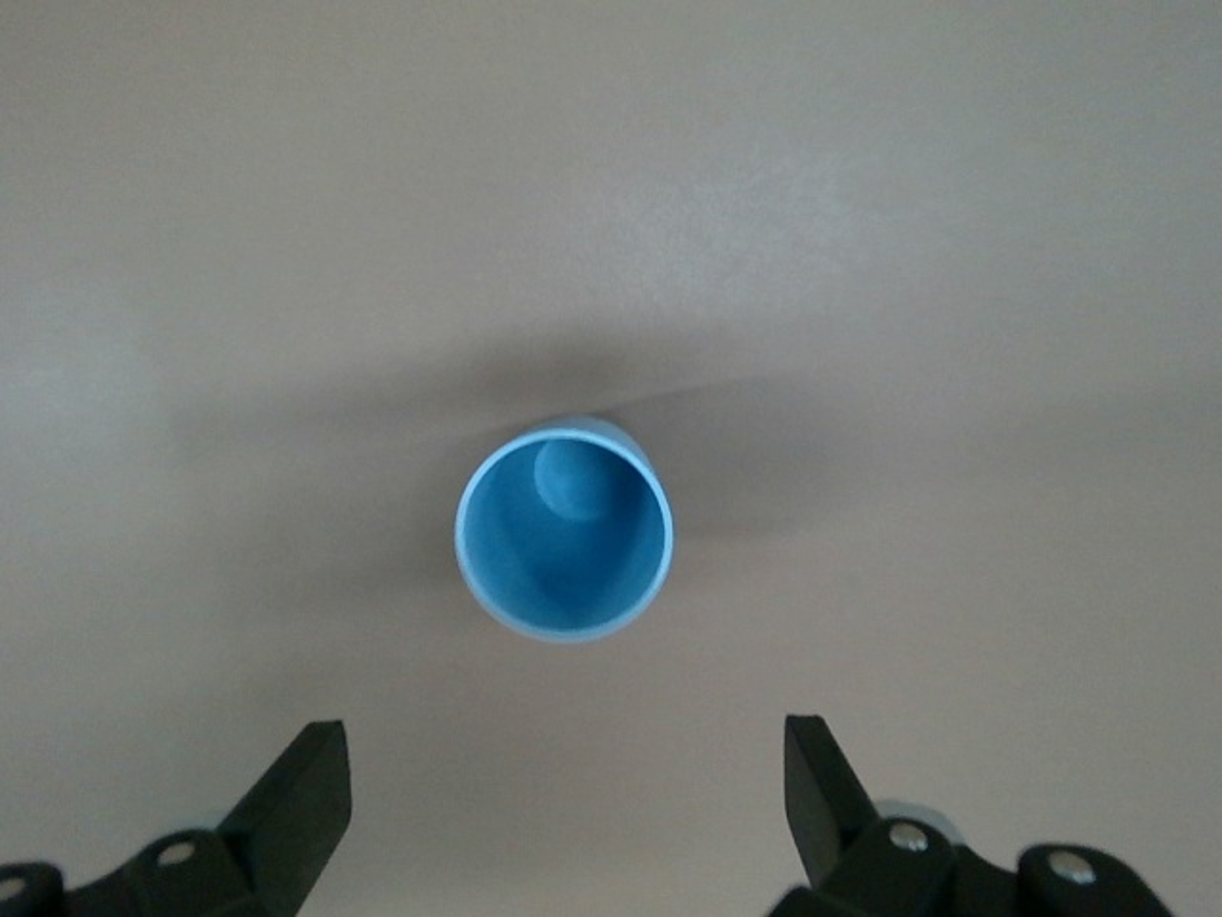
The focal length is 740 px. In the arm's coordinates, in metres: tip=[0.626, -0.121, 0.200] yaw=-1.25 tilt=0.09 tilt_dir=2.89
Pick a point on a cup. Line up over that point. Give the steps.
Cup: at (564, 533)
Spot straight below the gripper: (609, 502)
Offset right in the picture ≈ -0.022 m
Offset up in the picture ≈ -0.013 m
Picture right, in the arm's axes = (cos(yaw), sin(yaw)) = (cos(-1.25), sin(-1.25)) = (0.315, -0.949)
Picture up, in the arm's axes = (-sin(yaw), cos(yaw)) = (0.949, 0.315)
Move = offset right · picture right + offset up · picture up = -0.022 · (0.315, -0.949) + (-0.013) · (0.949, 0.315) = (-0.019, 0.017) m
Goal = tip + move = (0.626, -0.121) + (-0.019, 0.017) = (0.607, -0.104) m
Length of the move = √((-0.019)² + 0.017²) = 0.025 m
Lined up already (within 0.02 m)? 0.025 ≥ 0.02, so no
